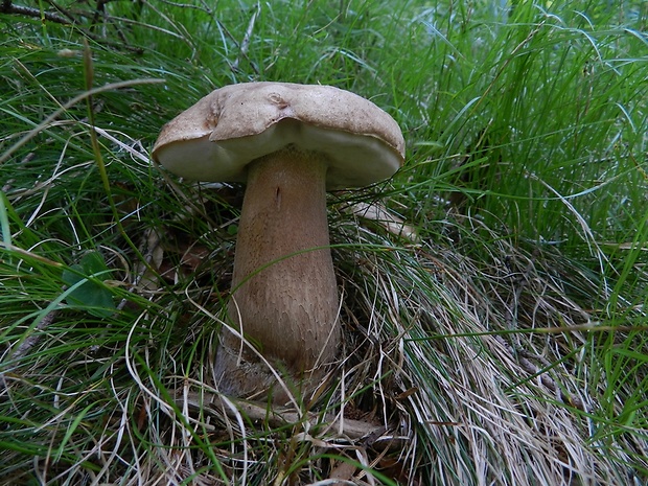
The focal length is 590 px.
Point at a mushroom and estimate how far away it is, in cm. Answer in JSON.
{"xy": [281, 214], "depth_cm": 29.3}
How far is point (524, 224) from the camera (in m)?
0.369
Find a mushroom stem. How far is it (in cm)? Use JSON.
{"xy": [282, 278], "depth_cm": 29.1}
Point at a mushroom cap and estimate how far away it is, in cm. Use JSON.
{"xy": [280, 126], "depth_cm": 26.1}
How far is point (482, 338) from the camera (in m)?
0.311
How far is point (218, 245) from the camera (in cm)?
34.5
